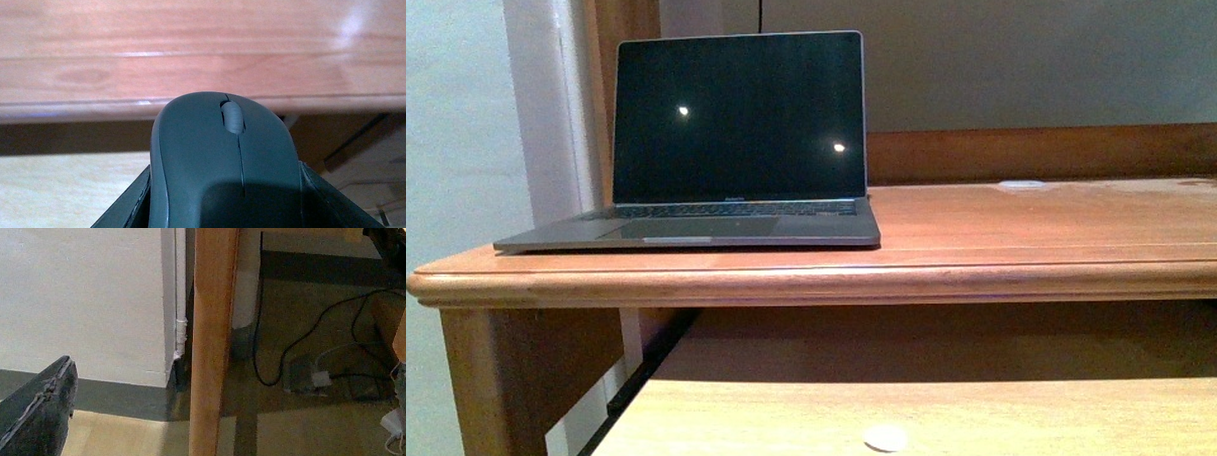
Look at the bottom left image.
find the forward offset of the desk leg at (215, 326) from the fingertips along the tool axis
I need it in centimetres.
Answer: 27.4
